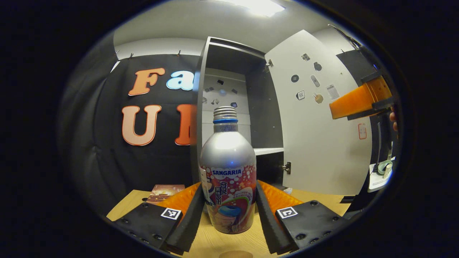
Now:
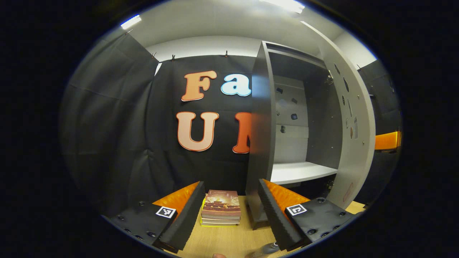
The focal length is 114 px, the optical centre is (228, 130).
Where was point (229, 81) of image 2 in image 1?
[175, 77]
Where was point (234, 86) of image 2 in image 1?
[179, 82]
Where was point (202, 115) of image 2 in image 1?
[145, 108]
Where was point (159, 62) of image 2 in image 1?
[118, 60]
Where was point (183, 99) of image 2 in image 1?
[129, 93]
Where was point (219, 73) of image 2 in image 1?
[167, 70]
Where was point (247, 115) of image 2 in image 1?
[188, 107]
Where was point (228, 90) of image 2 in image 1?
[173, 85]
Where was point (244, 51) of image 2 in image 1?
[195, 51]
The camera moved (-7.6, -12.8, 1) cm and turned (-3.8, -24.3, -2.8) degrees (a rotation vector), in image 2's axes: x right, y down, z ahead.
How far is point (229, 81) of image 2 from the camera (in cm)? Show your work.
Same point in image 1: (175, 77)
Lens distortion: too large to triangulate
Depth by eye ≈ 88.1 cm
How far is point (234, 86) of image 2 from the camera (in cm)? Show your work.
Same point in image 1: (179, 82)
Lens distortion: too large to triangulate
Depth by eye ≈ 87.5 cm
